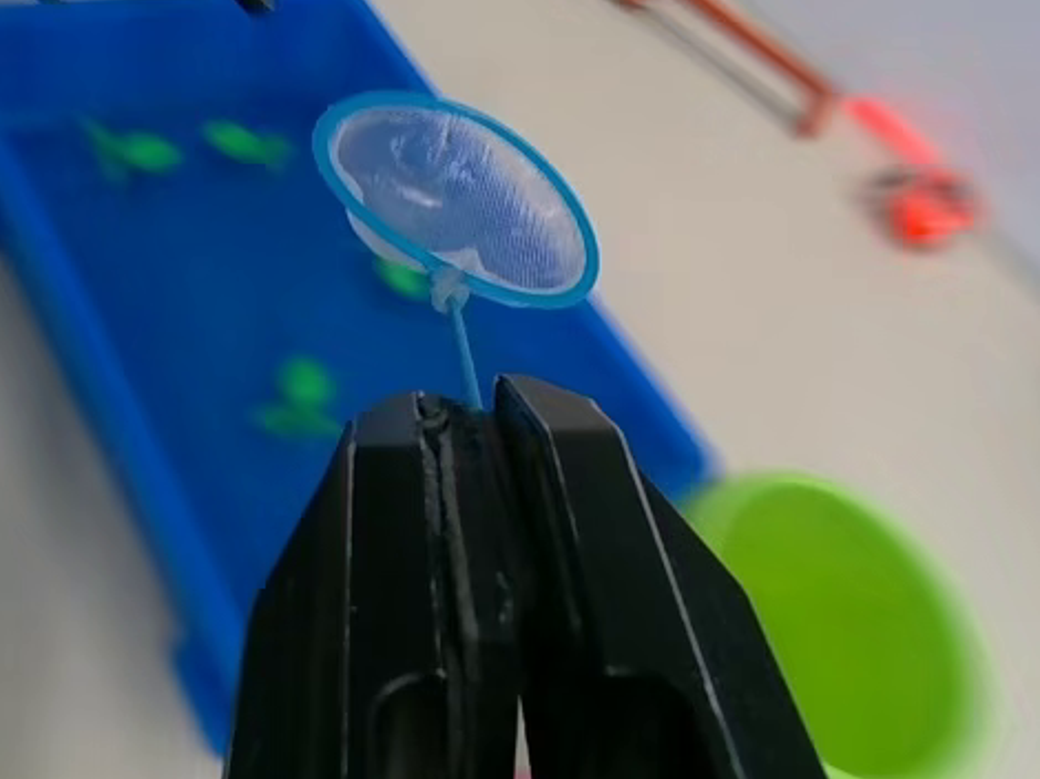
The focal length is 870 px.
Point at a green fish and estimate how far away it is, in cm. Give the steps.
Location: (246, 147)
Endpoints: (201, 132), (286, 156)
Size in pixels = √((286 − 201)² + (156 − 132)²) = 88 px
True size ≈ 3.6 cm
Depth = focal length × true size ÷ size in pixels = 870 × 3.6 ÷ 88 = 35.6 cm
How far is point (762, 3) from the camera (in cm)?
66.7
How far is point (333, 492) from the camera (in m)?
0.069
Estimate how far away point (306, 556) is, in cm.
6.6
